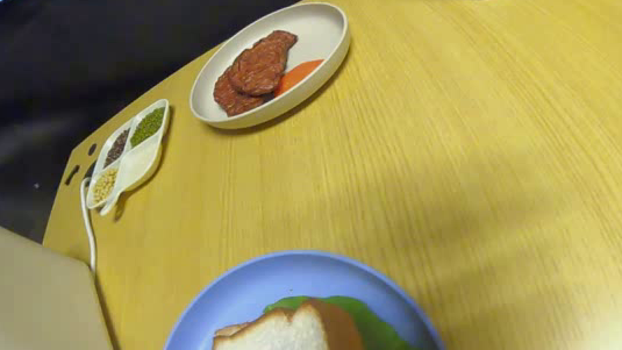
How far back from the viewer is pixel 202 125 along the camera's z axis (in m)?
0.44

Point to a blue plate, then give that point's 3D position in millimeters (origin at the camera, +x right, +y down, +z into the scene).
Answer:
(219, 306), at (-63, 101, 239)

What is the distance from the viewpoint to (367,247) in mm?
240

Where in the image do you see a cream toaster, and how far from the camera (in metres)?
(27, 341), 0.200 metres

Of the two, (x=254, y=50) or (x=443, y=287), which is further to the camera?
(x=254, y=50)

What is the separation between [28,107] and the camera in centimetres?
63.3

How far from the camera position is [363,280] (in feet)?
0.68

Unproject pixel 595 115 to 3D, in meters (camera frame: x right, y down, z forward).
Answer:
(0.191, -0.053, 0.204)

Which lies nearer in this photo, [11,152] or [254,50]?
[254,50]

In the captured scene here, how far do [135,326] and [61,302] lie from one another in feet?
0.25

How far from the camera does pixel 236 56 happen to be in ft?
1.53

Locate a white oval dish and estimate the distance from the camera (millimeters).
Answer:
[323,33], 408 millimeters

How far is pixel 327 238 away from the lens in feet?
0.85

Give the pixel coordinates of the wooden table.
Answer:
(521, 131)

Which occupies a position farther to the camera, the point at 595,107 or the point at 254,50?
the point at 254,50

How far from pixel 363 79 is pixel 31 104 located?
0.69 metres

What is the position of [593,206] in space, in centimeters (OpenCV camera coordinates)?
(16.4, 1.6, 17.7)

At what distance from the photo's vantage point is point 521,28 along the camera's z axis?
28.1cm

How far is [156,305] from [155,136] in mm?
249

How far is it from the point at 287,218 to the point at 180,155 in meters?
0.20

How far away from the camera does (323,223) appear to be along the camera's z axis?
26.8 centimetres
